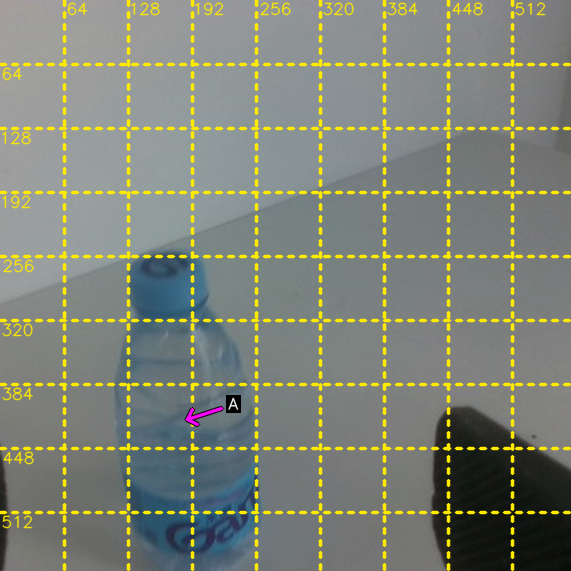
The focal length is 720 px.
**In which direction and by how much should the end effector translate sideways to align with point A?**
Compared with the fingertips, point A sits off to the side by 9 mm left.

